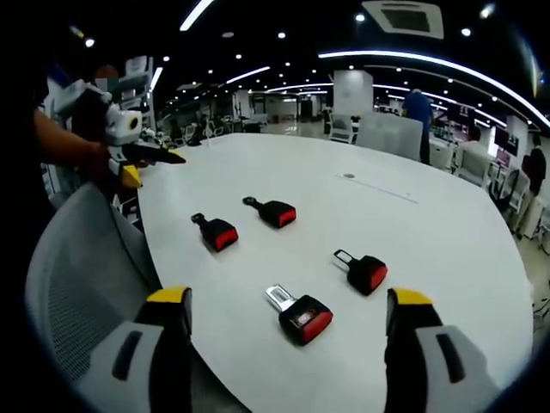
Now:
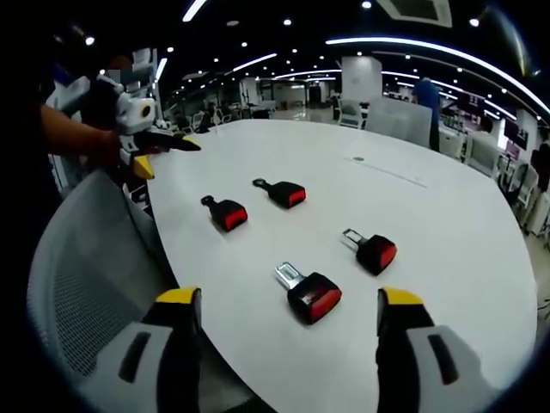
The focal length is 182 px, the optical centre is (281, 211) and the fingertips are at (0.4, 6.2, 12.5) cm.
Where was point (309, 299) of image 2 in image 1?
[301, 321]
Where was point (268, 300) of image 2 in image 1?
[260, 322]
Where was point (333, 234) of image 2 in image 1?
[323, 255]
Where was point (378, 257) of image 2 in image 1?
[369, 278]
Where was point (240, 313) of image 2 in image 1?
[232, 334]
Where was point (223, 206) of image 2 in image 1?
[213, 225]
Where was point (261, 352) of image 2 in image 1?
[254, 372]
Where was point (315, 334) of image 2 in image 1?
[307, 354]
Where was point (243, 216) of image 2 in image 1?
[234, 236]
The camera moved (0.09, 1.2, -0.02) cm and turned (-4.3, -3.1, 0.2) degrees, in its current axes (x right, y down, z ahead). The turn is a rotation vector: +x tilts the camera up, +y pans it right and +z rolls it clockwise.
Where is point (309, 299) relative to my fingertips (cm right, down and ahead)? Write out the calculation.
In image 1: (301, 321)
Lens distortion: too large to triangulate
Depth by eye ~ 17.1 cm
Right of the camera ~ 2.9 cm
Down from the camera ~ 9.2 cm
Offset = (right, down, depth) - fingertips = (2.9, 9.2, 17.1) - (0.4, 6.2, 12.5) = (2.5, 3.0, 4.6) cm
Is that point where the fingertips would close? no
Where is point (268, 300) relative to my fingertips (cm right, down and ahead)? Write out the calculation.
In image 1: (260, 322)
Lens distortion: too large to triangulate
Depth by eye ~ 20.1 cm
Right of the camera ~ -1.6 cm
Down from the camera ~ 10.9 cm
Offset = (right, down, depth) - fingertips = (-1.6, 10.9, 20.1) - (0.4, 6.2, 12.5) = (-2.0, 4.7, 7.6) cm
Is that point where the fingertips would close? no
